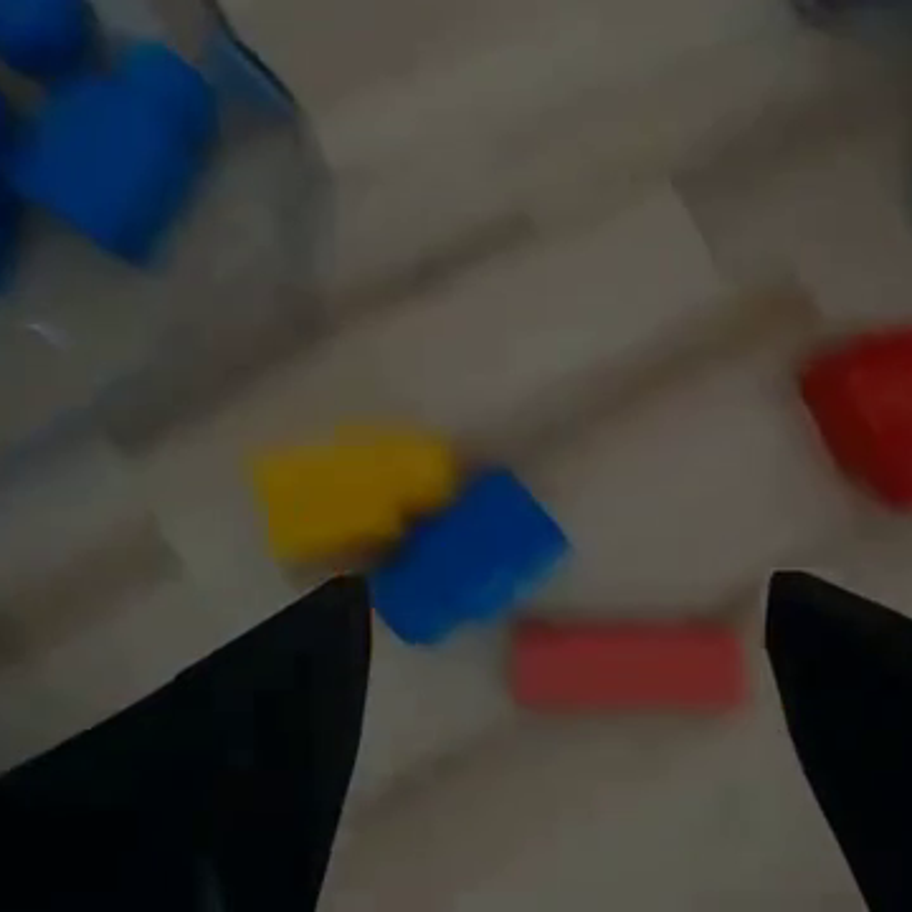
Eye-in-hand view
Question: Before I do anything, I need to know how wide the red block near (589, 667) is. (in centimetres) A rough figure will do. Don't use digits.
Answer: Three centimetres.

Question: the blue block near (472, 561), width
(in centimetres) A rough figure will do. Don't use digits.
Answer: Four centimetres.

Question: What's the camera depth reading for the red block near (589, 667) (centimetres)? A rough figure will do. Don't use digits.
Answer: Twenty-six centimetres.

